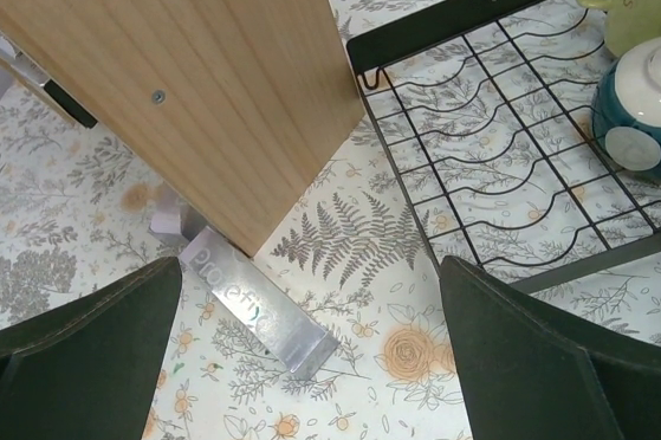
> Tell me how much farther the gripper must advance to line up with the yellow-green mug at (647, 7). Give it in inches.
~11.0 inches.
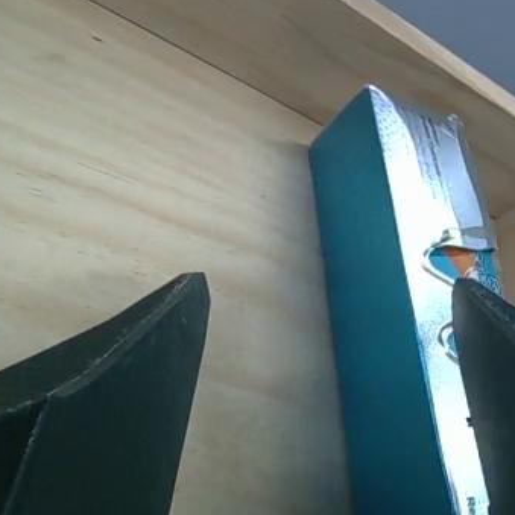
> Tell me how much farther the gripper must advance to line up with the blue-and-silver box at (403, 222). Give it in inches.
~1.2 inches.
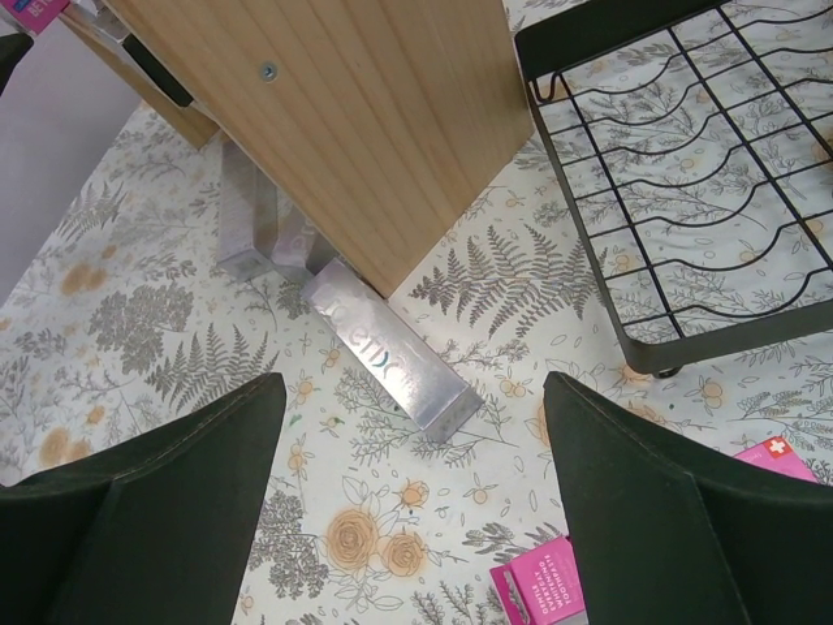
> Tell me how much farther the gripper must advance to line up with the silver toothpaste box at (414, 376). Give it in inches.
~4.5 inches.
